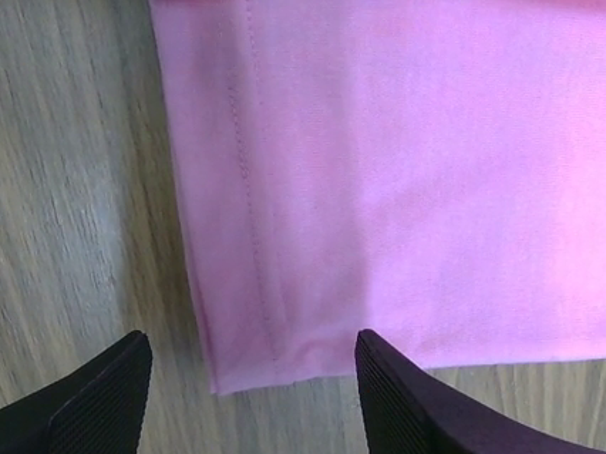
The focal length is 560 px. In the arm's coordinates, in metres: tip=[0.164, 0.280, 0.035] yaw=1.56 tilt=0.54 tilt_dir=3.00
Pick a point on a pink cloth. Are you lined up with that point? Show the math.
Pink cloth: pixel (445, 131)
Going straight down, the gripper lands at: (248, 325)
Gap right in the picture ~ 0.052 m
Gap up in the picture ~ 0.054 m
Picture right, in the arm's axes = (cos(yaw), sin(yaw)) = (cos(1.56), sin(1.56)) = (0.011, 1.000)
Picture up, in the arm's axes = (-sin(yaw), cos(yaw)) = (-1.000, 0.011)
Move = gap right * picture right + gap up * picture up = 0.052 * (0.011, 1.000) + 0.054 * (-1.000, 0.011) = (-0.053, 0.053) m
Goal = tip + move = (0.164, 0.280) + (-0.053, 0.053) = (0.111, 0.333) m
Distance to move = sqrt((-0.053)**2 + 0.053**2) = 0.075 m
Lined up (within 0.02 m)? 0.075 >= 0.02, so no
